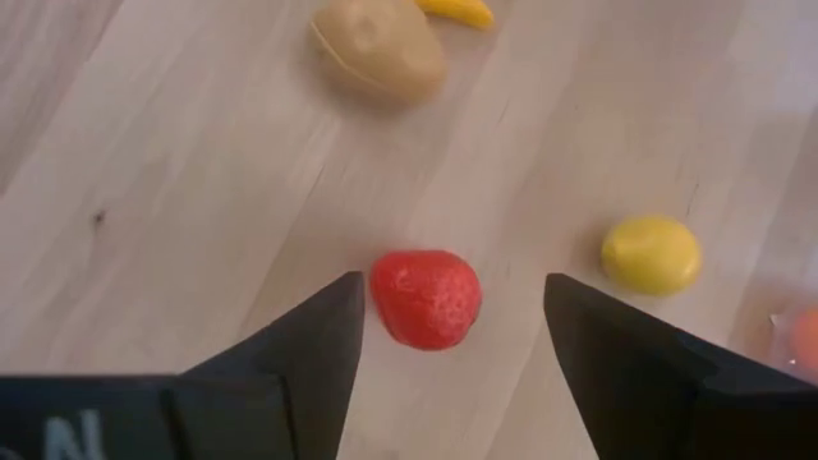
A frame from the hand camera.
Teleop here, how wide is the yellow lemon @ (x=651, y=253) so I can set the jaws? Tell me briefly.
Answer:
The yellow lemon @ (x=651, y=253) is roughly 5.0 centimeters across.
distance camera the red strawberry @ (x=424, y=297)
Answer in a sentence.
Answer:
From the look of it, the red strawberry @ (x=424, y=297) is 15.9 centimeters from the camera.
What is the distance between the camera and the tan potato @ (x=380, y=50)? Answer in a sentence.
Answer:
From the look of it, the tan potato @ (x=380, y=50) is 15.3 centimeters from the camera.
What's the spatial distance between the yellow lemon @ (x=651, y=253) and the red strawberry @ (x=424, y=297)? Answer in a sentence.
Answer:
Going straight from the yellow lemon @ (x=651, y=253) to the red strawberry @ (x=424, y=297) covers 12.3 centimeters.
